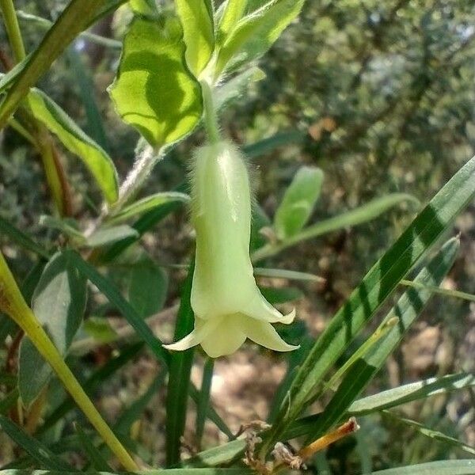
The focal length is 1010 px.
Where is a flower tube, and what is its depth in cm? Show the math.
Position in the image: (226, 260)
Edges: (214, 142), (233, 351)
Size in the image = √((233 − 214)² + (351 − 142)²) = 210 px
Real size ≈ 3.0 cm
Distance = focal length × real size ÷ size in the image = 1010 × 3.0 ÷ 210 = 14.4 cm
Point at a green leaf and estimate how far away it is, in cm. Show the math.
Position in the image: (180, 375)
Edges: (172, 465), (192, 264)
Size in the image = √((192 − 172)² + (465 − 264)²) = 202 px
Real size ≈ 3.6 cm
Distance = focal length × real size ÷ size in the image = 1010 × 3.6 ÷ 202 = 18.0 cm
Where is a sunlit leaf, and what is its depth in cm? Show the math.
Position in the image: (157, 81)
Edges: (147, 20), (166, 143)
Size in the image = √((166 − 147)² + (143 − 20)²) = 124 px
Real size ≈ 1.8 cm
Distance = focal length × real size ÷ size in the image = 1010 × 1.8 ÷ 124 = 14.7 cm
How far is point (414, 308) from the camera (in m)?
0.165
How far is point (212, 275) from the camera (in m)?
0.141
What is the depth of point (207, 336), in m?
0.144
